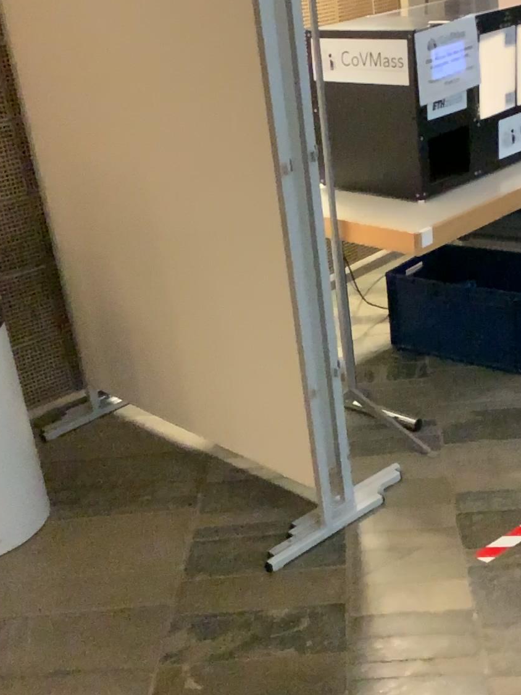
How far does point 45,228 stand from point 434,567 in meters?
1.81

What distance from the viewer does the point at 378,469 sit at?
2.97 meters

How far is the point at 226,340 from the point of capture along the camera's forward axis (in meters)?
2.79

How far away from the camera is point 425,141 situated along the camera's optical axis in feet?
9.98

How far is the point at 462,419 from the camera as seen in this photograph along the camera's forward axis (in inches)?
128

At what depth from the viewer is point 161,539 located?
2855 mm

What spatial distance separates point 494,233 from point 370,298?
0.62 meters

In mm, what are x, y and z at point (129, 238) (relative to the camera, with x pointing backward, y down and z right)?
(-2998, -331, -397)

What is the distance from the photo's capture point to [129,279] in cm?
310

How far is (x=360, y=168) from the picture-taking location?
10.3ft

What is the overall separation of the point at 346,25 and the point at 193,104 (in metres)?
0.77

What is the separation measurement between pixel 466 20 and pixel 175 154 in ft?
3.80

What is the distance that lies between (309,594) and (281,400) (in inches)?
20.3

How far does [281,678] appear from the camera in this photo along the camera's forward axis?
7.37 feet

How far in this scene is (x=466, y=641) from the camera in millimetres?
2265

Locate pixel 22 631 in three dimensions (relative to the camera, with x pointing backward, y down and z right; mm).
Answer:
(-2543, 719, -600)

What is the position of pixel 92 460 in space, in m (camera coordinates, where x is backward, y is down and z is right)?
(-3.35, 0.38, -0.56)
